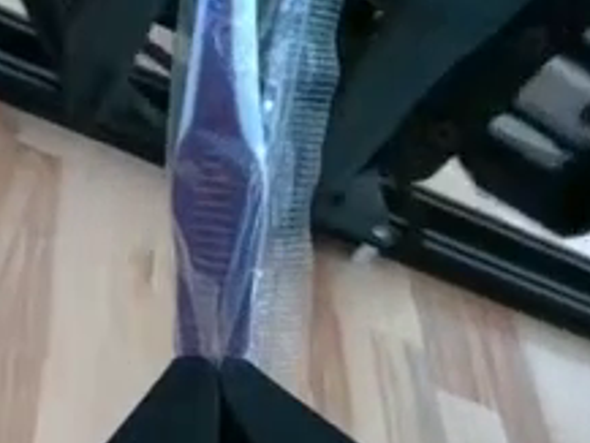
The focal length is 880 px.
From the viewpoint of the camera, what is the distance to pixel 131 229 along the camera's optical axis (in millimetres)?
484

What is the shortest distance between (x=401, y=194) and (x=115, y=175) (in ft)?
0.632

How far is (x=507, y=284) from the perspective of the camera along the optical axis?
2.044 ft

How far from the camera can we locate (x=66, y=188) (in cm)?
48.0

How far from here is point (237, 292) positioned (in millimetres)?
111

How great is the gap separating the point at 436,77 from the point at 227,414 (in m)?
0.090

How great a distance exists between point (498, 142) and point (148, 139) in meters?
0.356

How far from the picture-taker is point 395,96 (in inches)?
6.24

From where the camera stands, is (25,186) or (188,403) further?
(25,186)

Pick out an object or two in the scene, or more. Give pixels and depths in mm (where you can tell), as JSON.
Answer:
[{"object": "wrapped toothbrush", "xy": [205, 327], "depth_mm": 110}, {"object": "clear wrapper", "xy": [216, 104]}]

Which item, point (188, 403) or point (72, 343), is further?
point (72, 343)

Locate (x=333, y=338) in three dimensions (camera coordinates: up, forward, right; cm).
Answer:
(-6.6, 50.7, 1.9)

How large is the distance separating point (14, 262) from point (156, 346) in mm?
81

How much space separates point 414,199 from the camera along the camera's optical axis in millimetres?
635

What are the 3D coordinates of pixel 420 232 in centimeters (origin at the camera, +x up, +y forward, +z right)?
(-0.7, 60.2, 7.8)

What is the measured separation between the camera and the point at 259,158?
115 mm

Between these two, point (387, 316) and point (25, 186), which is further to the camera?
point (387, 316)

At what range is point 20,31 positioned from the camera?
1.741ft
